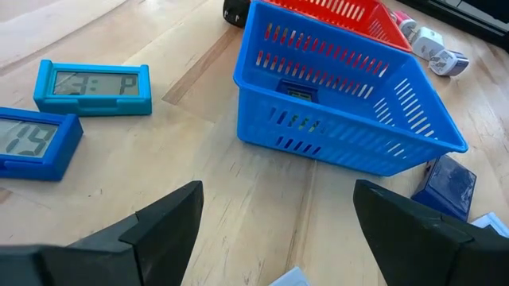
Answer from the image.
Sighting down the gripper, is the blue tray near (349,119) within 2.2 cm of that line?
Nope
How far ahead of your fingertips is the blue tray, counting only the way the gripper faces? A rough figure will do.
5 cm
